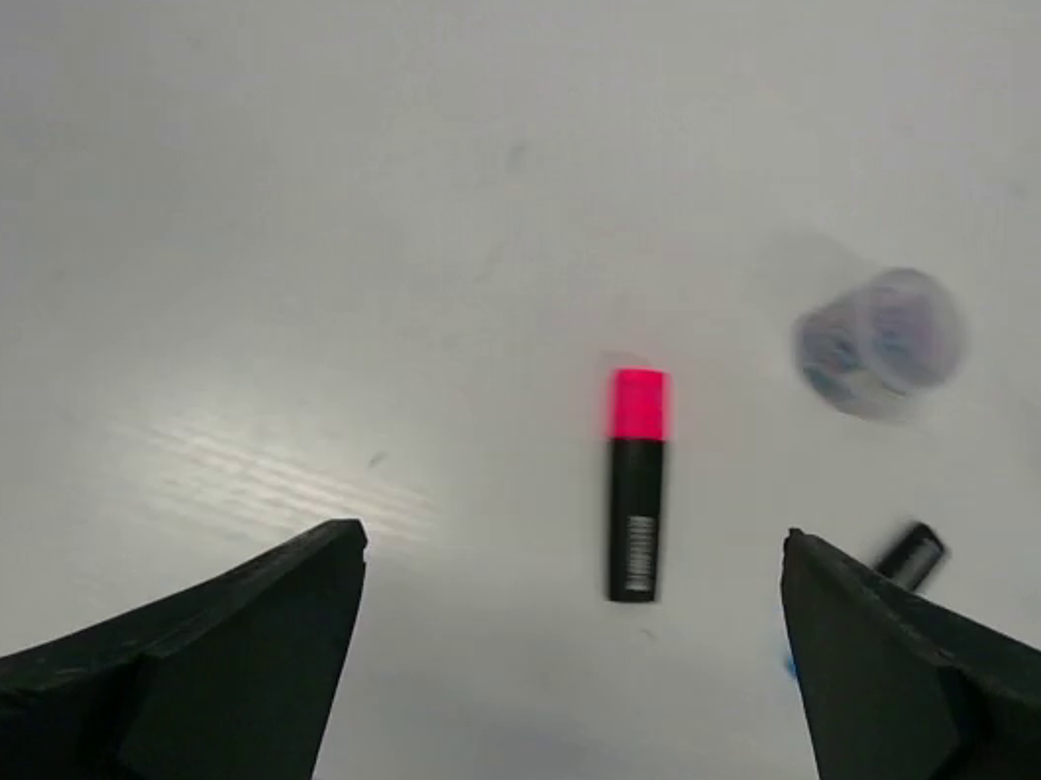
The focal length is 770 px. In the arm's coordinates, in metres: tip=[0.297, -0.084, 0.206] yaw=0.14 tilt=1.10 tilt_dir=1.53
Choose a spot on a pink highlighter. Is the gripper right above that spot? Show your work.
Pink highlighter: at (637, 488)
Spot straight below the gripper: (440, 575)
Offset right in the image ≈ 0.082 m
Offset up in the image ≈ 0.039 m
Image right, in the arm's axes = (cos(yaw), sin(yaw)) = (cos(0.14), sin(0.14)) = (0.990, 0.140)
Image up, in the arm's axes = (-sin(yaw), cos(yaw)) = (-0.140, 0.990)
Move = offset right × image right + offset up × image up = 0.082 × (0.990, 0.140) + 0.039 × (-0.140, 0.990) = (0.076, 0.050) m
Goal = tip + move = (0.297, -0.084) + (0.076, 0.050) = (0.373, -0.034) m
Length of the move = √(0.076² + 0.050²) = 0.091 m
Lined up (within 0.02 m)? 0.091 ≥ 0.02, so no
